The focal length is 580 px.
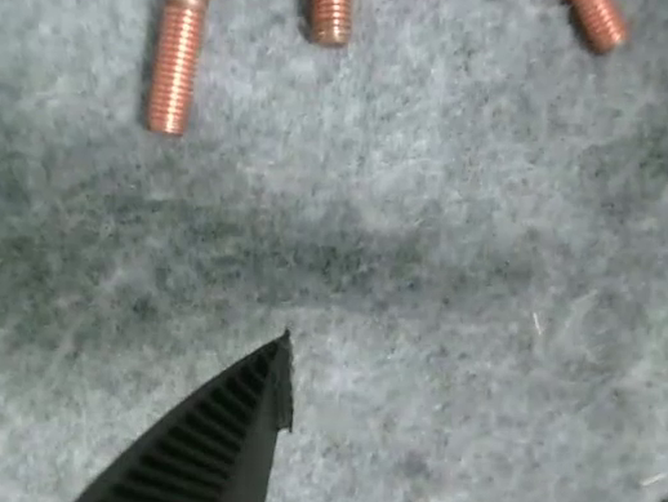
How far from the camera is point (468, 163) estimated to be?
0.145 meters

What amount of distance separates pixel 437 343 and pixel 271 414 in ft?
0.166

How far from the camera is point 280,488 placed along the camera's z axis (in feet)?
0.468

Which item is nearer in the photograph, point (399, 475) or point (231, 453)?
point (231, 453)

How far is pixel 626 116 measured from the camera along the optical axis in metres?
0.147

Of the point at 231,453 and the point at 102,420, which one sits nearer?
the point at 231,453

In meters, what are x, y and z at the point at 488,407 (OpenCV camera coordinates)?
(0.039, 0.039, 0.147)

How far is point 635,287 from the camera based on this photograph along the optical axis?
14.9 cm

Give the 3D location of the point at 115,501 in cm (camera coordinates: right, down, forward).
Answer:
(-3.1, 3.5, 8.1)

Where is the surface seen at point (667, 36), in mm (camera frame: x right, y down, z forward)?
(83, -53, 147)

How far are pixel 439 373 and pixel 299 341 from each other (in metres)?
0.036

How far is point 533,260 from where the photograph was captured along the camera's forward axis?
0.147 m

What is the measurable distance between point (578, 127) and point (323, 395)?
9.2 centimetres

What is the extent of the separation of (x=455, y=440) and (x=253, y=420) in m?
0.064

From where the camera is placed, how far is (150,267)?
0.454ft

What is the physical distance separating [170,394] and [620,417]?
0.373 ft

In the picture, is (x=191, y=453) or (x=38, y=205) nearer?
(x=191, y=453)

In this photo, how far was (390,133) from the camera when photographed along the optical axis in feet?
0.468

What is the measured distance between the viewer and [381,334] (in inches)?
5.67

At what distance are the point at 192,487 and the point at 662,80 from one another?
0.143 metres

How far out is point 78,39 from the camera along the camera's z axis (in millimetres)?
136
